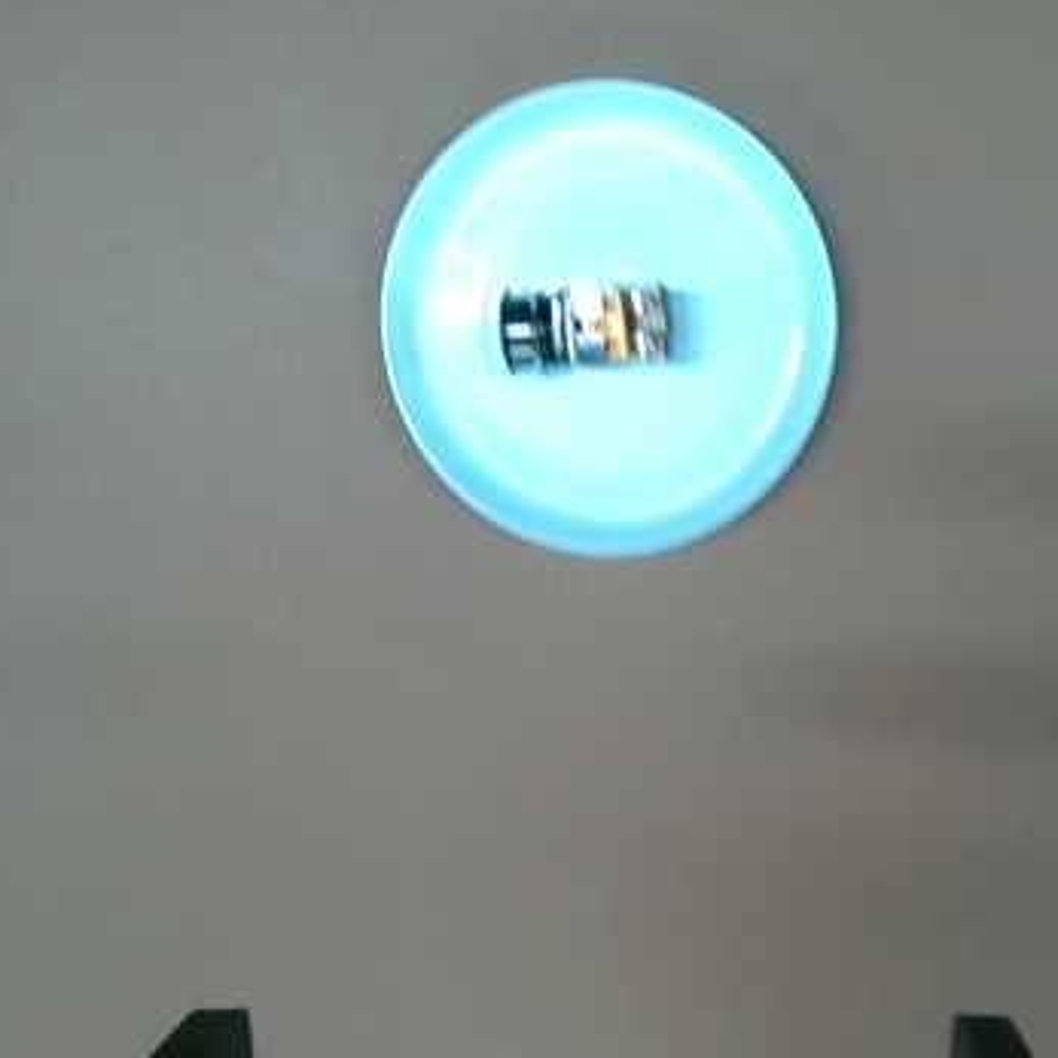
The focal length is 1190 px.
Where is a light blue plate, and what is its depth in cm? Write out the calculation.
Position in the image: (589, 178)
Edges: (608, 80), (608, 553)
Span in pixels = 553 - 80 = 473 px
True span ≈ 18.8 cm
Depth = focal length × true span / span in pixels = 1190 × 18.8 / 473 = 47.3 cm
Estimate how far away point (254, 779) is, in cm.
55.0
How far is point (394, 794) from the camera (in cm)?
54.6
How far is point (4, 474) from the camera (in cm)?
52.7
